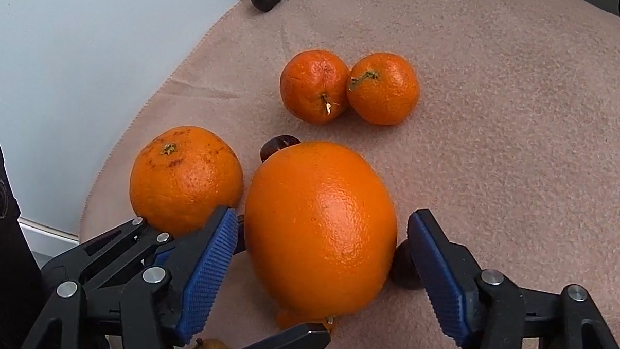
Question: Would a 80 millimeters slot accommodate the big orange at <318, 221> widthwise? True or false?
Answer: true

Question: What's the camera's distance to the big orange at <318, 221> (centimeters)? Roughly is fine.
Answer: approx. 10 centimeters

